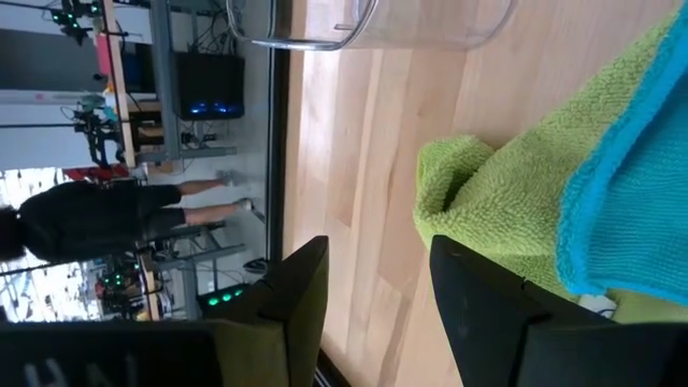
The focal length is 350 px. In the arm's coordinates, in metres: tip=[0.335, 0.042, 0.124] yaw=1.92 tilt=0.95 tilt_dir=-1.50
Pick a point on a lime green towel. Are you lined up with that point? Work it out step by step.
Lime green towel: pixel (505, 194)
Going straight down, the gripper lands at: (491, 230)
Offset right in the image ≈ 0.000 m
Offset up in the image ≈ 0.015 m
Image right, in the arm's axes = (cos(yaw), sin(yaw)) = (cos(1.92), sin(1.92)) = (-0.342, 0.940)
Image up, in the arm's axes = (-sin(yaw), cos(yaw)) = (-0.940, -0.342)
Move = offset right · image right + offset up · image up = 0.000 · (-0.342, 0.940) + 0.015 · (-0.940, -0.342) = (-0.014, -0.005) m
Target = tip + move = (0.335, 0.042) + (-0.014, -0.005) = (0.321, 0.037) m
Length of the move = √((-0.014)² + (-0.005)²) = 0.015 m
Lined up (within 0.02 m)? 0.015 < 0.02, so yes
